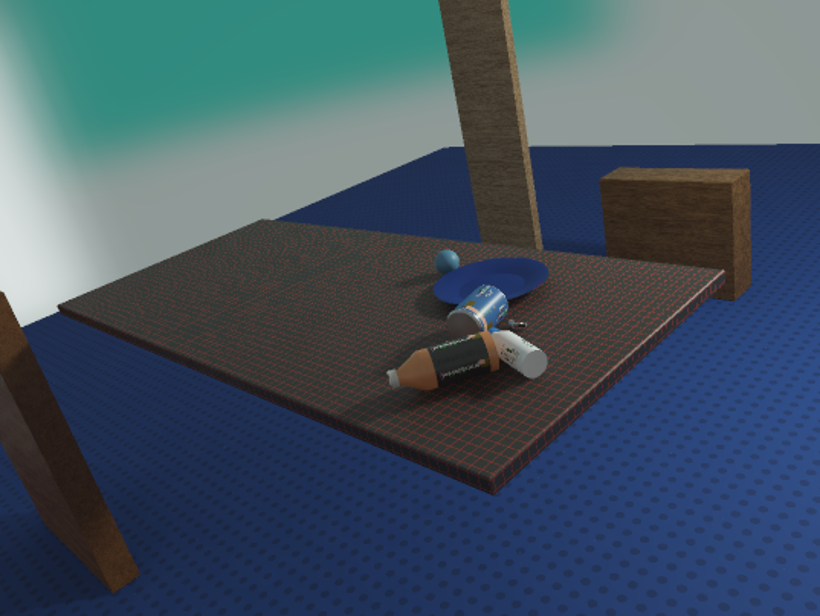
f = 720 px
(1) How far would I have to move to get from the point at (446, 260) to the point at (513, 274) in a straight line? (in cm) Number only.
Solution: 15.5
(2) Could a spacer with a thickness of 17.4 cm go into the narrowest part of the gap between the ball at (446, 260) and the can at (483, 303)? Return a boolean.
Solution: True
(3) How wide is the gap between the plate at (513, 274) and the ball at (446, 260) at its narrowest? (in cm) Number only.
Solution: 1.1
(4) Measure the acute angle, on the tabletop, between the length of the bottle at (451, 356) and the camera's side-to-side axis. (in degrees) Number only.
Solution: 12
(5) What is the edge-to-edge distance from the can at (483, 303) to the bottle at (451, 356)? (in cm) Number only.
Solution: 4.2
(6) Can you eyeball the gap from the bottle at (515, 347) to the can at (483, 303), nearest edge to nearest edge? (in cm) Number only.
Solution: 1.0
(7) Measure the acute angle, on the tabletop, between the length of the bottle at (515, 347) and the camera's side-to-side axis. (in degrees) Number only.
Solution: 67
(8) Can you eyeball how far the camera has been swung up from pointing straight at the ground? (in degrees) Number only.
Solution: 67
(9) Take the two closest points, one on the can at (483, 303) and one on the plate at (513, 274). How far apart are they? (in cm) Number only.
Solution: 2.2
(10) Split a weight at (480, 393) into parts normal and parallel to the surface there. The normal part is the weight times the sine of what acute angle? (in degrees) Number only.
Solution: 90
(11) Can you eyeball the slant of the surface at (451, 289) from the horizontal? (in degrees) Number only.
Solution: 18
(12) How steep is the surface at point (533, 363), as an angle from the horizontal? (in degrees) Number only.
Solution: 89
